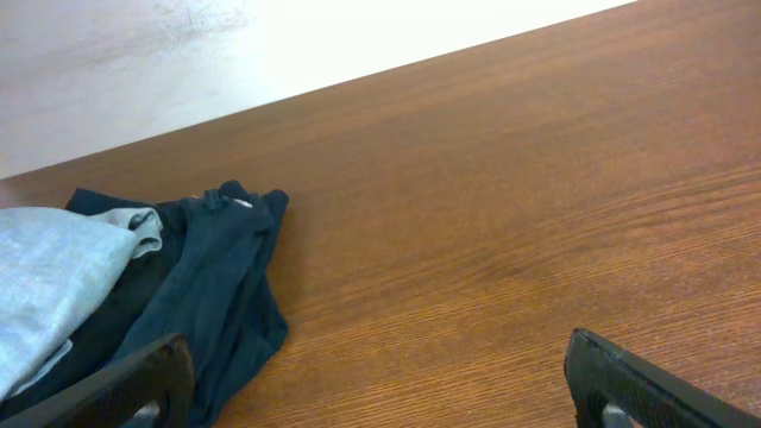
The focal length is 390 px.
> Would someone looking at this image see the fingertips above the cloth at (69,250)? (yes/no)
no
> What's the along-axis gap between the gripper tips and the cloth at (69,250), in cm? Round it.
~15 centimetres
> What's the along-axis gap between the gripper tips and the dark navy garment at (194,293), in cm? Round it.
~12 centimetres
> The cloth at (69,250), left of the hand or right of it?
left
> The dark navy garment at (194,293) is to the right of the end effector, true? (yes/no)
no
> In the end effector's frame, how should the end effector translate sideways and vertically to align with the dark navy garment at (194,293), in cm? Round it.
left 12 centimetres, then down 8 centimetres
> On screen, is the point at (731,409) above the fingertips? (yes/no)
no
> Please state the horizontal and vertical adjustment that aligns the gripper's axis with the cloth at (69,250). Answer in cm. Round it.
left 21 centimetres, then down 6 centimetres
